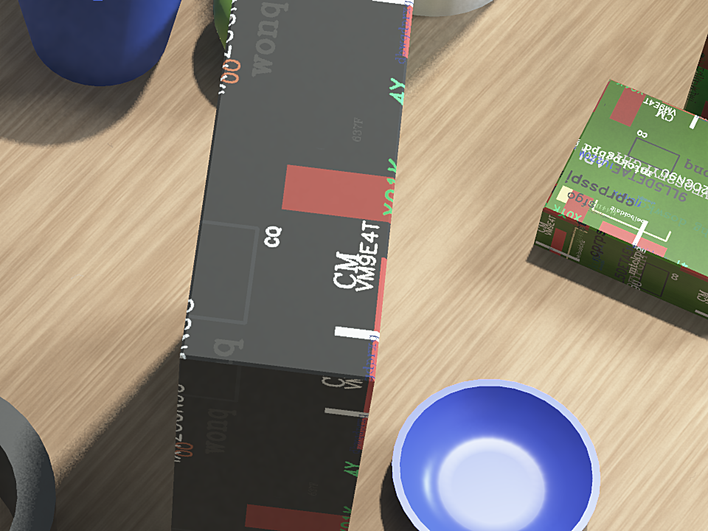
The bowl near (495, 462): less than 50 centimeters from camera? True or false?
False.
Estimate, in the real 3D scene, the distance from pixel (102, 73) to pixel (435, 527). I need it in cm.
I'd say 24.8 centimeters.
Tell me the distance from the viewpoint to pixel (530, 66). I need it in cm.
The camera is 115.6 centimeters from pixel (530, 66).
Can you tell how far pixel (578, 266) is from the camera in cm?
110.4 centimeters from the camera.
Distance of pixel (587, 502) from the lens in cm?
The camera is 102.6 centimeters from pixel (587, 502).
How far away does pixel (437, 358) sit from the point where this was shot in cm?
Looks like 107.5 centimeters.
Along the viewing direction, how far away is pixel (512, 466) in cm?
104.7 centimeters, roughly.
